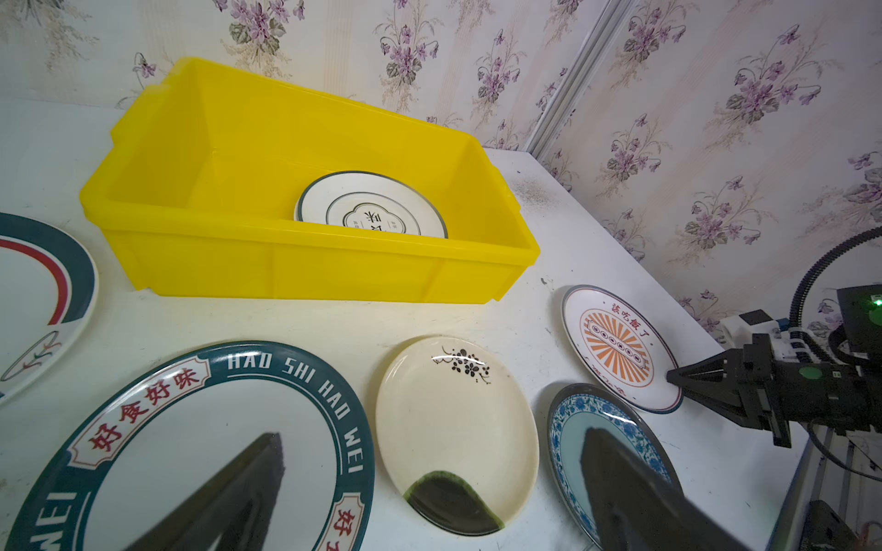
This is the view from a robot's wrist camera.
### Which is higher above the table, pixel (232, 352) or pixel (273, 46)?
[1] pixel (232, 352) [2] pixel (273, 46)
2

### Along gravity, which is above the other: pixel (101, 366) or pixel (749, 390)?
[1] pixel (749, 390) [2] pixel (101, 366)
1

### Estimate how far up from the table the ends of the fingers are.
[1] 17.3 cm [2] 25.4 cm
1

